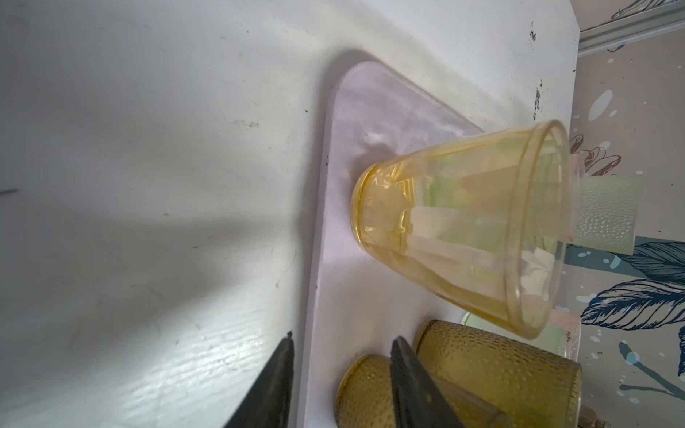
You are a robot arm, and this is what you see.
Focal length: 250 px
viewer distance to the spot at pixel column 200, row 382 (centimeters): 11
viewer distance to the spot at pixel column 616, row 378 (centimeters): 57
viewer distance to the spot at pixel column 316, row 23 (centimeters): 12
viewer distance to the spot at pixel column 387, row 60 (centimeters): 16
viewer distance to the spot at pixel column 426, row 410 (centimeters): 6
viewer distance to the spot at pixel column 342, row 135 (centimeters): 14
